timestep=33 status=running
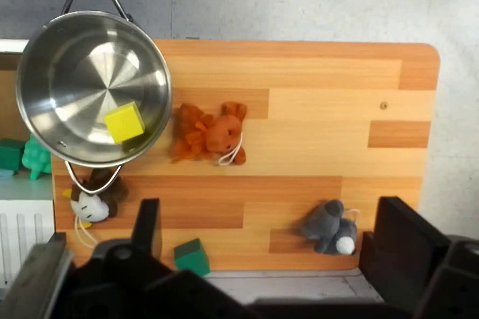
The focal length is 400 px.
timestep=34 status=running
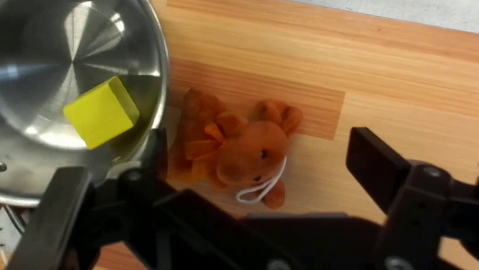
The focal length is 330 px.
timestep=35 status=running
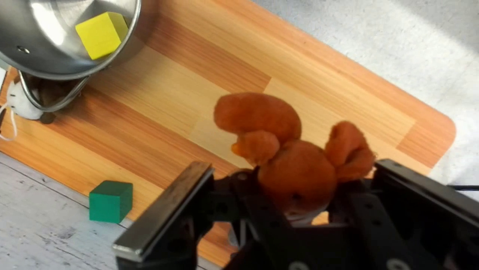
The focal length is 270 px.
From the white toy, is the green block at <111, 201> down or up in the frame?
down
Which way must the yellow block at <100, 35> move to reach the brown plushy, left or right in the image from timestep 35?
right
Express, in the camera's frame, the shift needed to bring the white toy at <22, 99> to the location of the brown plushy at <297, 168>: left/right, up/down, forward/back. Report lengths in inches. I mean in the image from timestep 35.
right by 8.2in, down by 1.8in, back by 4.3in
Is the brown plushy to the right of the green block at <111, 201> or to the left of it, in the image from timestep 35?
right
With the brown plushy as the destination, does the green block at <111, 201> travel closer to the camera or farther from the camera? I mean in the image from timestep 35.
closer
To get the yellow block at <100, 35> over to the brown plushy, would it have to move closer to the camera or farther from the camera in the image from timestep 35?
closer
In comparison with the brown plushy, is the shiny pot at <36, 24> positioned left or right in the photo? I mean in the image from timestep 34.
left
